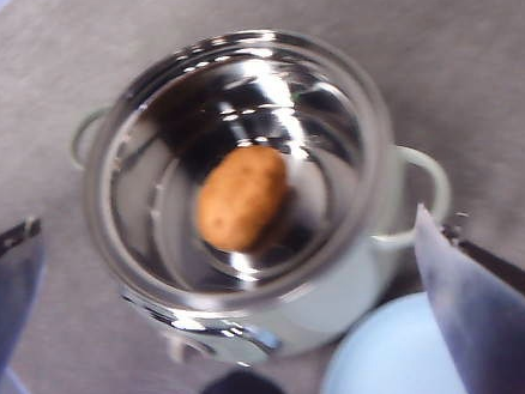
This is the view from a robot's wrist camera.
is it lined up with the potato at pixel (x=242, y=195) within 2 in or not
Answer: no
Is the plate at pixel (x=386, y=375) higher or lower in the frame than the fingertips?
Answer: lower
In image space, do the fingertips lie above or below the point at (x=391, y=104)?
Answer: below
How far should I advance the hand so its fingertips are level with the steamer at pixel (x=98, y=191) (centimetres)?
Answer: 25.9 cm
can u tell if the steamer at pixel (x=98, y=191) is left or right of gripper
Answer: left
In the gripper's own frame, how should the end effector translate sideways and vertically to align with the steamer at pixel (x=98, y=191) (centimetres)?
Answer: left by 10.4 cm / down by 12.4 cm
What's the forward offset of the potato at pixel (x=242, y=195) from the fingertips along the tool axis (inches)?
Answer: 10.1 in
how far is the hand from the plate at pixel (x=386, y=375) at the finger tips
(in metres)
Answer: 0.342 m
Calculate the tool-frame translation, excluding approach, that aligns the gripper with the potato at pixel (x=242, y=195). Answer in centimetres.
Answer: right by 0.8 cm / down by 12.7 cm
